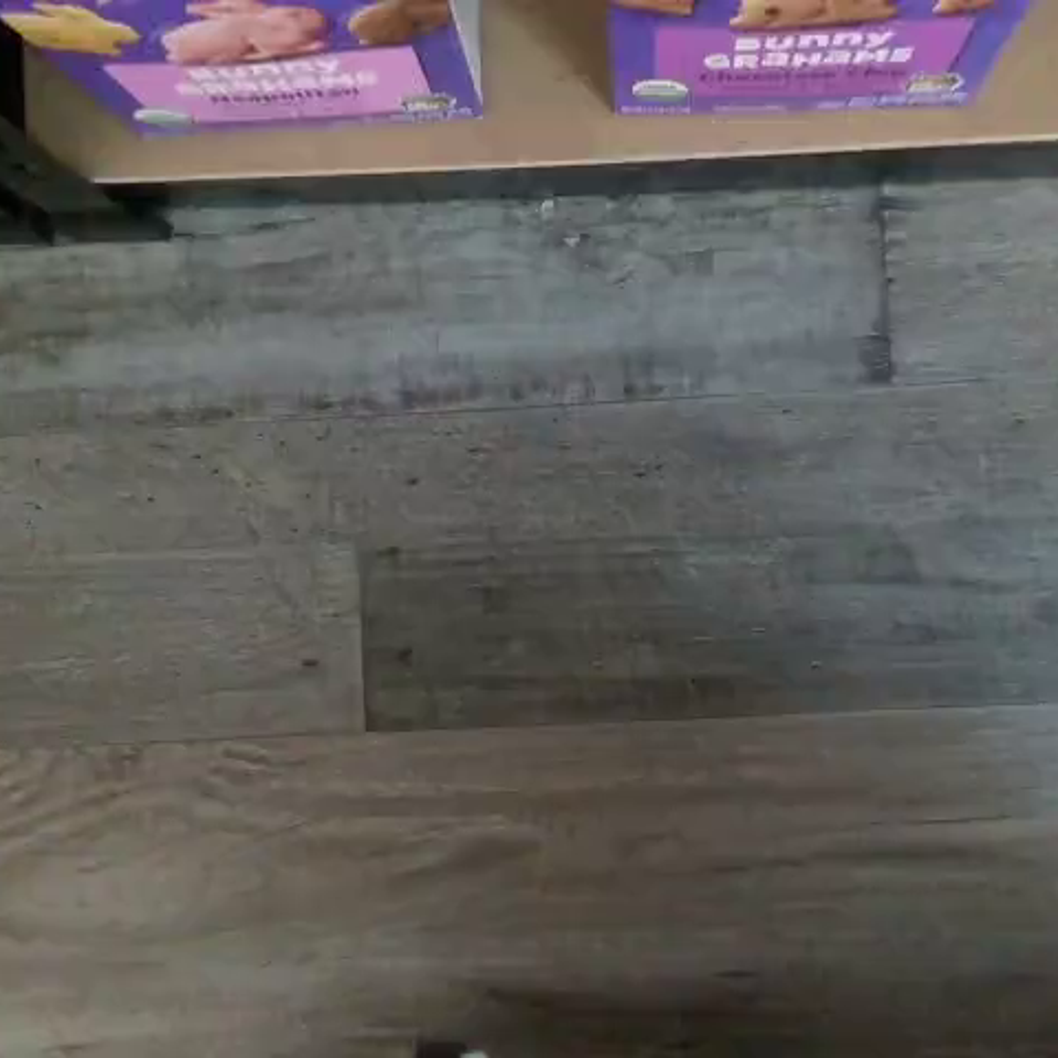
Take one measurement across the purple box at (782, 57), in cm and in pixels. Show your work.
Physical span ≈ 13.6 cm
Edges: (613, 57), (997, 57)
Apparent span = 997 − 613 = 384 px
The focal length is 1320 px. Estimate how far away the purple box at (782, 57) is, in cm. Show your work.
Distance from the camera = focal length × physical span / apparent span = 1320 × 13.6 / 384 = 46.8 cm
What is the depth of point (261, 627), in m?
0.60
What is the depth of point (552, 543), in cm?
59.0
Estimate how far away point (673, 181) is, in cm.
59.5
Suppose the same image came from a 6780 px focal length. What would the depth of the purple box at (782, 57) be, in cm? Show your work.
Distance from the camera = focal length × physical span / apparent span = 6780 × 13.6 / 384 = 240.1 cm
